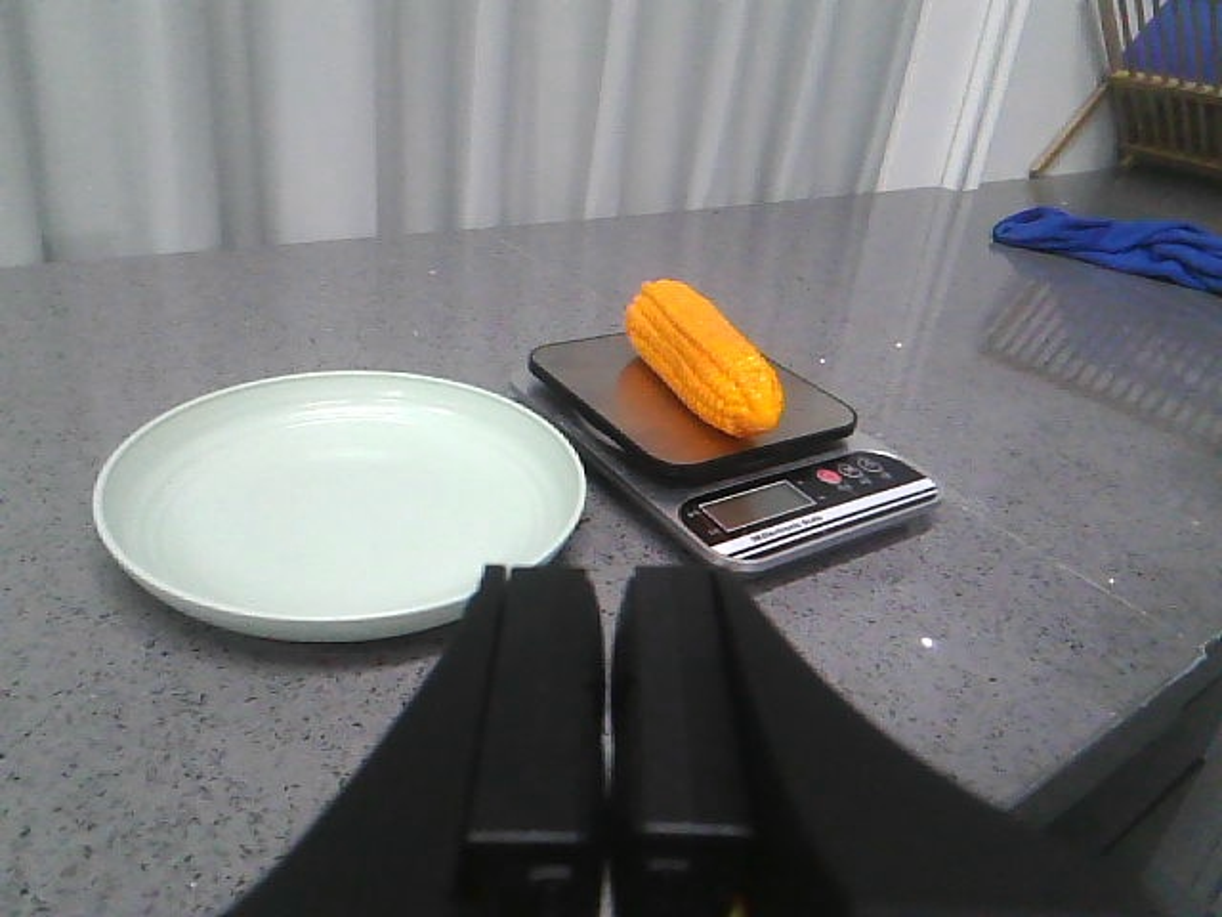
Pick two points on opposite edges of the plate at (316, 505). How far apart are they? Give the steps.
Actual size ≈ 19.0 cm
Edge pixels: (94, 506), (583, 506)
Size in pixels = 583 − 94 = 489 px
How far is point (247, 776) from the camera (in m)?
0.289
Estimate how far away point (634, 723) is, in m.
0.088
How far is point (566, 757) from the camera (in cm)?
8.1
